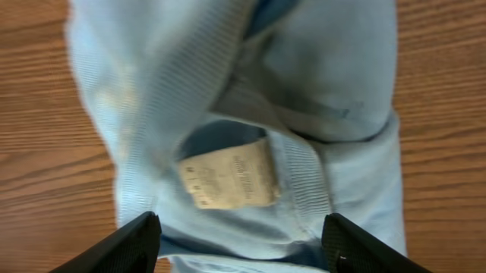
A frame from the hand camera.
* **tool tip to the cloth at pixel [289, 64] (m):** 0.089
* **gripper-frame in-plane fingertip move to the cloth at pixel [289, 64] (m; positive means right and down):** (0.027, -0.050)
